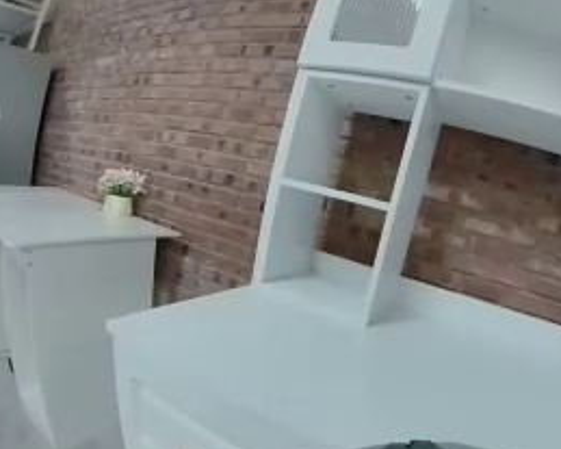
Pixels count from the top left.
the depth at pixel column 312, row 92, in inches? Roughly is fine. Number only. 29
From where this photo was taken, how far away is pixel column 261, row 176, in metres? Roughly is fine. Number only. 1.12
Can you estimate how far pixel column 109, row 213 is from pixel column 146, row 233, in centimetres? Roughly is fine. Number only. 32
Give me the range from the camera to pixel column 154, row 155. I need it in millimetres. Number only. 1414
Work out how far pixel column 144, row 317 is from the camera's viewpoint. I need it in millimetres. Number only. 529
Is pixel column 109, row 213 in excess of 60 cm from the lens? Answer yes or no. Yes.
